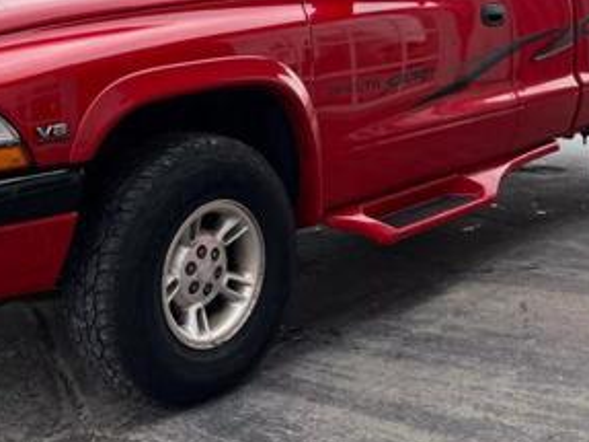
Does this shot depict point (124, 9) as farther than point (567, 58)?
No

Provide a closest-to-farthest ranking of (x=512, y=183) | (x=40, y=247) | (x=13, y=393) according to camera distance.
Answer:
(x=40, y=247) → (x=13, y=393) → (x=512, y=183)

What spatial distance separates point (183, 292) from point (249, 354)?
13.6 inches

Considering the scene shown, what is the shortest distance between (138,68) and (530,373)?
1.73 meters

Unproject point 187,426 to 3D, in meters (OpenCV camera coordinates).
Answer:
(-0.33, 0.62, 3.18)

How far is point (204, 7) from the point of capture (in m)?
3.20

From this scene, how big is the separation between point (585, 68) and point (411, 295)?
5.27 feet

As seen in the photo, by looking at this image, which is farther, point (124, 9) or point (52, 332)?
point (52, 332)

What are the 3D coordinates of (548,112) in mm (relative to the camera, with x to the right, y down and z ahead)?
(1200, -516, 4881)

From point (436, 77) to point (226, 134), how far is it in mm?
1008

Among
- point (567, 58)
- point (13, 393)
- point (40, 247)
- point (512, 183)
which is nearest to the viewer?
point (40, 247)

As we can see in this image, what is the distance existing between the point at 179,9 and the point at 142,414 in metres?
1.26

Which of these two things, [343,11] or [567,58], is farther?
[567,58]

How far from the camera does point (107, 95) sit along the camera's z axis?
2.81 metres

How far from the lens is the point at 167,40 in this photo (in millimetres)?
2997

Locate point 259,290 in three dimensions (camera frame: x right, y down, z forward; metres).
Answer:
(-0.11, 0.23, 3.39)

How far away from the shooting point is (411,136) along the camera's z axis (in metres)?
4.01

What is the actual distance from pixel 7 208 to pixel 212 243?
0.77m

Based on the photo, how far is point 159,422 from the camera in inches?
126

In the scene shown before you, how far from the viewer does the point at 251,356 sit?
3.42 metres

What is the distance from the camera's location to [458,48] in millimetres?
4185

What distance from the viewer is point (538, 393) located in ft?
11.3

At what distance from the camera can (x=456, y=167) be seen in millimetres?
4398
